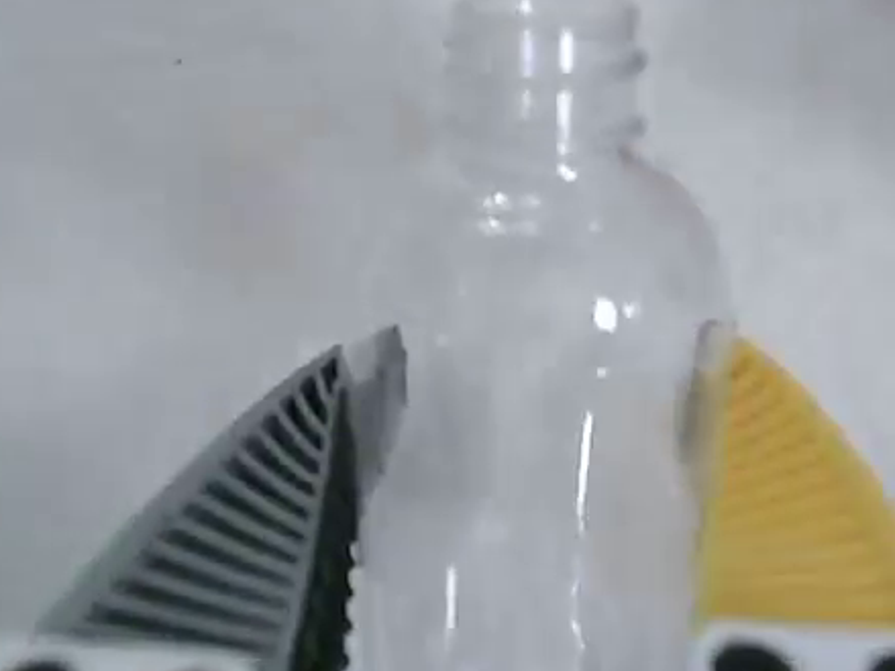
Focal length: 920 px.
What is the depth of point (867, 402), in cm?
17.7
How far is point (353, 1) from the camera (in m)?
0.178
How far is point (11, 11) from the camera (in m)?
0.180
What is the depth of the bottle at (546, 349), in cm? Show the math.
Real size ≈ 4.1 cm
Endpoints: (404, 334), (696, 365)
Size in the image = sqrt((696 - 404)^2 + (365 - 334)^2) = 294 px
Depth = focal length * real size / size in the image = 920 * 4.1 / 294 = 12.8 cm
